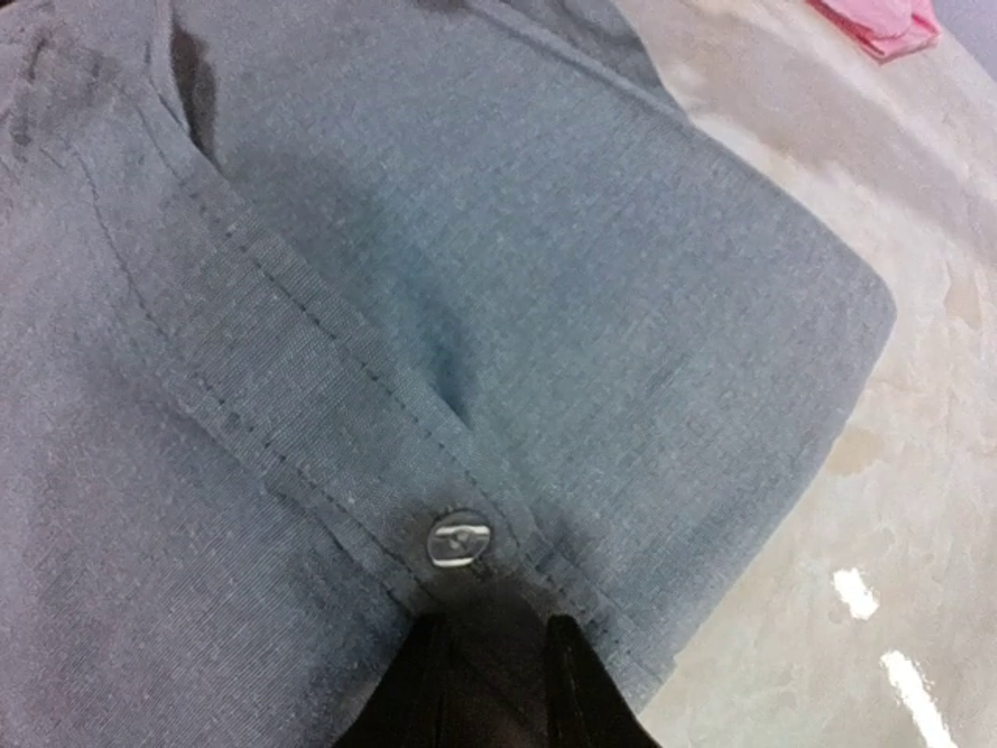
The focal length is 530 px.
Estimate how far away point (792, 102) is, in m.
0.184
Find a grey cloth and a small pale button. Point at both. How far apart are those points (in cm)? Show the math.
Grey cloth: at (359, 271), depth ≈ 11.7 cm
Small pale button: at (458, 541), depth ≈ 10.4 cm
Difference across the image ≈ 6.2 cm
Depth difference = 11.7 - 10.4 = 1.3 cm
Total distance = √(difference across the image² + depth difference²) = √(6.2² + 1.3²) = 6.3 cm
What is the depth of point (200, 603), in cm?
9.0
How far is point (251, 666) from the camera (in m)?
0.087
